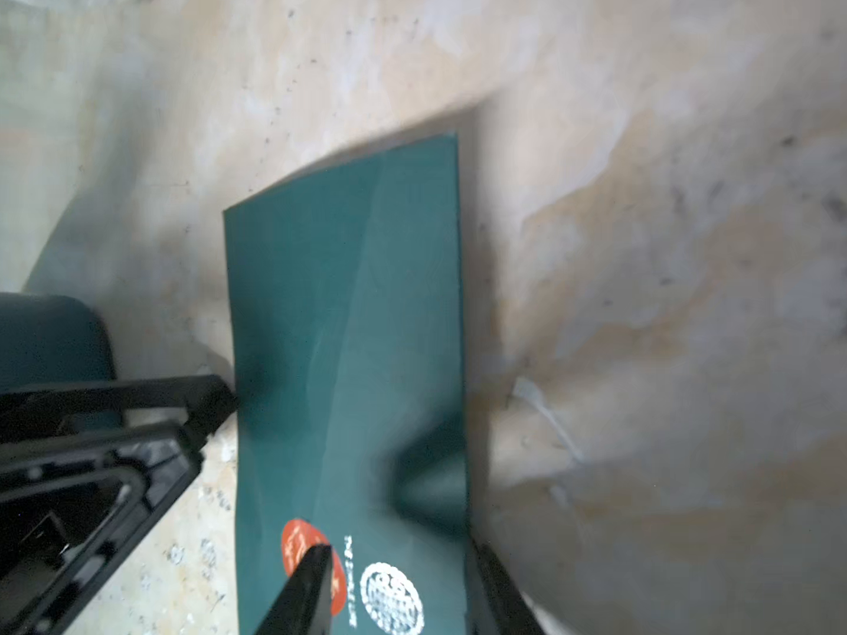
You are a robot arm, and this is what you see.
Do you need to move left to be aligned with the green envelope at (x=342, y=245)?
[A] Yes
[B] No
A
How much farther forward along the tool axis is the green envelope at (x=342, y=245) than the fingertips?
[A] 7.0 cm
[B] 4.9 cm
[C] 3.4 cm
B
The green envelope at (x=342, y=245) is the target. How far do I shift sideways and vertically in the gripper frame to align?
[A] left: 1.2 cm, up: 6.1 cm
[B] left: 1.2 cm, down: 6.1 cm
A
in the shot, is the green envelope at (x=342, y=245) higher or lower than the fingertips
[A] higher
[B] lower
A
